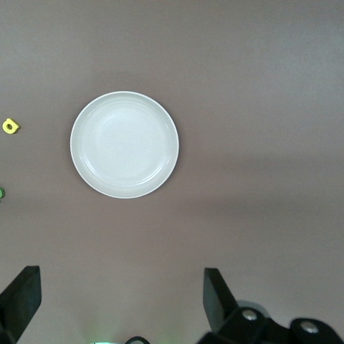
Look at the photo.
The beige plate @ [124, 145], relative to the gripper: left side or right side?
The answer is left.
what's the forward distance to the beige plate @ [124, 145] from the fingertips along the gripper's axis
14.6 inches or so.
